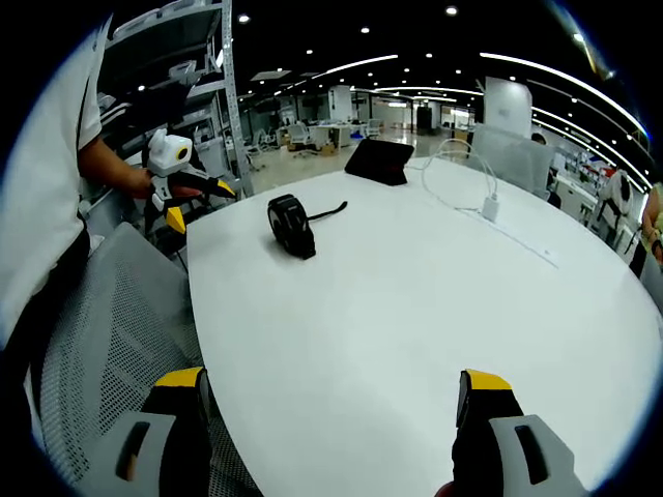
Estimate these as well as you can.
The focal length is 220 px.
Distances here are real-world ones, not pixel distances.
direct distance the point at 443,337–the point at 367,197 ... 15.8in
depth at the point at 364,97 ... 185.3in
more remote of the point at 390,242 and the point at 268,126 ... The point at 268,126
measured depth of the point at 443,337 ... 8.4in
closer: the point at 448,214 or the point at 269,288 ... The point at 269,288
